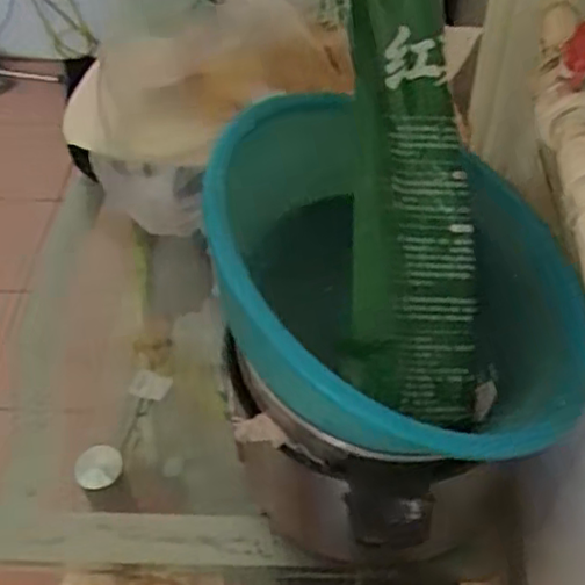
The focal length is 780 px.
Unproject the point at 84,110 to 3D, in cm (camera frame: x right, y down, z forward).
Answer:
(-28.2, -24.7, 104.8)

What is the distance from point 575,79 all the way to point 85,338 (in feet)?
4.379

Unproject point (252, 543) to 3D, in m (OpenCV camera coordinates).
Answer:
(-0.040, 0.255, 0.810)

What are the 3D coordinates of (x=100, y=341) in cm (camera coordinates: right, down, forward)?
(-39.5, 10.0, 162.2)

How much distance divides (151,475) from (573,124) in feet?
2.501

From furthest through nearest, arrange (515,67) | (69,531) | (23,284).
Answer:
(23,284), (69,531), (515,67)

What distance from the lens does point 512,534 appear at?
0.722 m

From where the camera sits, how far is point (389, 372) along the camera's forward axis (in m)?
0.568

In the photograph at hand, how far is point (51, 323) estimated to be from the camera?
1.695 m

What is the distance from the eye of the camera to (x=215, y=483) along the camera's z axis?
1036 millimetres

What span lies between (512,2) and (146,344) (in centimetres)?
70.3

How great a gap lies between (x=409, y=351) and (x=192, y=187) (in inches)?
18.02

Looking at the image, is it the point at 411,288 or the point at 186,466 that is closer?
the point at 411,288

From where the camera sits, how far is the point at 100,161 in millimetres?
1055

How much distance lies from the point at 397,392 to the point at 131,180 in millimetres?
579

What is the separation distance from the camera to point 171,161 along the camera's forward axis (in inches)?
37.17

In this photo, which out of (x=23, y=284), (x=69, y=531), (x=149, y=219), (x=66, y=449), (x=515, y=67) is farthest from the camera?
(x=23, y=284)

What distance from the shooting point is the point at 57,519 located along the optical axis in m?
0.849

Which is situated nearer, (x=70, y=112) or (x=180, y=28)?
(x=180, y=28)

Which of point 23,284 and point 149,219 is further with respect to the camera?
point 23,284

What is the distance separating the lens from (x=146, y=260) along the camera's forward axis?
1.413 m

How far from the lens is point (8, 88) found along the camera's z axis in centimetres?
212.9

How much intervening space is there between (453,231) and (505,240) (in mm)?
44
